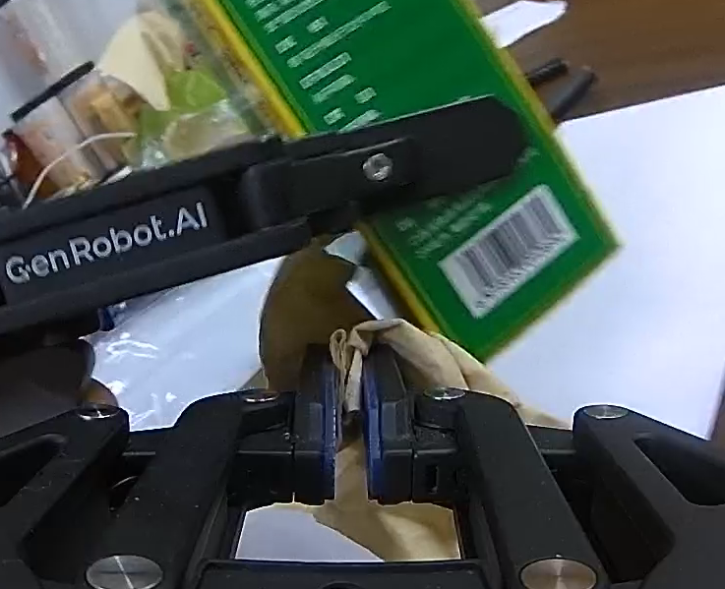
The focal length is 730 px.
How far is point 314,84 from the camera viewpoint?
0.15 metres

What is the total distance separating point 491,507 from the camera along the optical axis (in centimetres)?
7.2

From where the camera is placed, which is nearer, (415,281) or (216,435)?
(216,435)

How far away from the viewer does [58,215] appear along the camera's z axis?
10.6 centimetres

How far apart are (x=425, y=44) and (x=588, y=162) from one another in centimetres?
21.1

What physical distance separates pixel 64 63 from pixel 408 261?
112.6 cm

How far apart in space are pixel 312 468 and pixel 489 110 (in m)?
0.09

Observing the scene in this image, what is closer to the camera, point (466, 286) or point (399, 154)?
point (399, 154)

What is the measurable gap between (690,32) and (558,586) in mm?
436

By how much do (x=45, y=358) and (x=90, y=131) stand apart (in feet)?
3.46

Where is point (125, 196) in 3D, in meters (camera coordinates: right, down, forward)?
(-0.037, -0.015, 0.108)

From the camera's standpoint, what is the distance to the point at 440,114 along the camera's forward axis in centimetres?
15.2

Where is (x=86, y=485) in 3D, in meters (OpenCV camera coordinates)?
(-0.031, 0.022, 0.077)

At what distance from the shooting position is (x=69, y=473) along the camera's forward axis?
0.07 m

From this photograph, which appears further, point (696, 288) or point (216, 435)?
point (696, 288)

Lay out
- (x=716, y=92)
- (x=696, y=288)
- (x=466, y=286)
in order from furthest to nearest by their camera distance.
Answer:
(x=716, y=92) → (x=696, y=288) → (x=466, y=286)

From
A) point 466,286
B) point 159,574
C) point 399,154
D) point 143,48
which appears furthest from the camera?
point 143,48

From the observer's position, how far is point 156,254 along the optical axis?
11.3 centimetres

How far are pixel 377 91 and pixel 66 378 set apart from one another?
0.321ft

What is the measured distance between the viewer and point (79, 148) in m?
1.11

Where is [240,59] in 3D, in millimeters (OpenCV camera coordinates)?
(-26, -50, 149)

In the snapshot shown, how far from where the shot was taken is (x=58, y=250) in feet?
0.35

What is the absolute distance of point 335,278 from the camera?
16.2 cm
